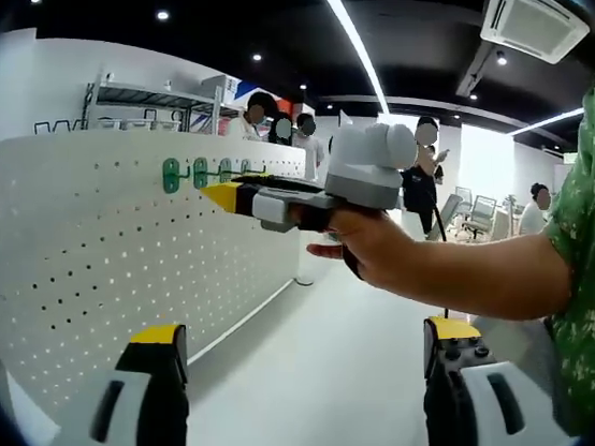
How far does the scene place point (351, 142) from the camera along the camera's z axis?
6.61 inches

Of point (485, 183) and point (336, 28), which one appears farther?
point (485, 183)

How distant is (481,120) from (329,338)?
6.333 m

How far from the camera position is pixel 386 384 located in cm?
29.4

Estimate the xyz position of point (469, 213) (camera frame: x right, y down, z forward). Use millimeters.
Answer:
(3244, -157, 3380)

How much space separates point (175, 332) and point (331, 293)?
54.6 centimetres

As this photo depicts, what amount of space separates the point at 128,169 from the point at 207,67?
3.502 m

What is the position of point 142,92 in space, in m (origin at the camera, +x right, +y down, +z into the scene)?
(-1.499, -1.238, 1.527)

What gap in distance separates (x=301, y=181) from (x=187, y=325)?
287 mm

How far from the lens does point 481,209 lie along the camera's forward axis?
3.205 meters

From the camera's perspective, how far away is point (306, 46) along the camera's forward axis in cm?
274.9

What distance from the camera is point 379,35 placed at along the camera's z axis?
216.1 cm

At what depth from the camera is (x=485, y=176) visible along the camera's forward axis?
4165 mm

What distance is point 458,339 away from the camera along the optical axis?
2.76 inches

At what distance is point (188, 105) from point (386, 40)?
2.842m

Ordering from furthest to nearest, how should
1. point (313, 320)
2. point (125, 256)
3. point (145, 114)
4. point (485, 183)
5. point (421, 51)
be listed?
1. point (485, 183)
2. point (421, 51)
3. point (145, 114)
4. point (313, 320)
5. point (125, 256)

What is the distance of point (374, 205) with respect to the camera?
179mm

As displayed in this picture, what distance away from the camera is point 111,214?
187 mm

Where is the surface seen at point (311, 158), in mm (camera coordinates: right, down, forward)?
(173, -781, 2657)

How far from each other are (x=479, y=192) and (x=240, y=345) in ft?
20.257

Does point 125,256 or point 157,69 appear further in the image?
point 157,69

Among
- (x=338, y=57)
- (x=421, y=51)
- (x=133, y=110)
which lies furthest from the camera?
(x=338, y=57)
